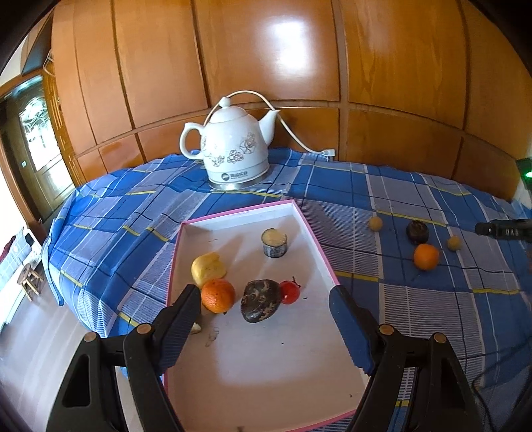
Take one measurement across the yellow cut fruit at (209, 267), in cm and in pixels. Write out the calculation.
Real size ≈ 4.3 cm
Edges: (192, 277), (222, 261)
Size in the image = √((222 − 192)² + (277 − 261)²) = 34 px
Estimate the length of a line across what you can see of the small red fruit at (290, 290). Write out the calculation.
Real size ≈ 2.5 cm
Edges: (289, 280), (292, 303)
Size in the image = √((292 − 289)² + (303 − 280)²) = 23 px
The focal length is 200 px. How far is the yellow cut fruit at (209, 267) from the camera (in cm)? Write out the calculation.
Depth = focal length × real size / size in the image = 200 × 4.3 / 34 = 25.3 cm
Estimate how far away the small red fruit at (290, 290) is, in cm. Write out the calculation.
Depth = focal length × real size / size in the image = 200 × 2.5 / 23 = 21.7 cm
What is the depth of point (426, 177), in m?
0.41
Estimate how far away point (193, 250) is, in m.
0.30
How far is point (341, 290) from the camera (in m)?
0.10
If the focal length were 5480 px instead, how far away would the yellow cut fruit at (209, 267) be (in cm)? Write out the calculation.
Depth = focal length × real size / size in the image = 5480 × 4.3 / 34 = 693.1 cm
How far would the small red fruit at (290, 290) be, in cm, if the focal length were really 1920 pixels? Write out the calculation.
Depth = focal length × real size / size in the image = 1920 × 2.5 / 23 = 208.7 cm
